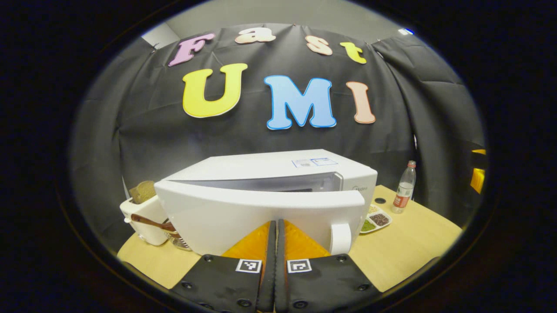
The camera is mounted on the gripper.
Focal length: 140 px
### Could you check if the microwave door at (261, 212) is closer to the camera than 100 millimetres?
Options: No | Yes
No

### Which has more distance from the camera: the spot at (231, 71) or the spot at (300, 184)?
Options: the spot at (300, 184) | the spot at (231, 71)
the spot at (231, 71)

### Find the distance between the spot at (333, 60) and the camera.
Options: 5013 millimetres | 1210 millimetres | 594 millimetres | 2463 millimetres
594 millimetres

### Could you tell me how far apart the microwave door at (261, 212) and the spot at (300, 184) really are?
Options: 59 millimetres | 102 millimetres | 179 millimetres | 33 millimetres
102 millimetres

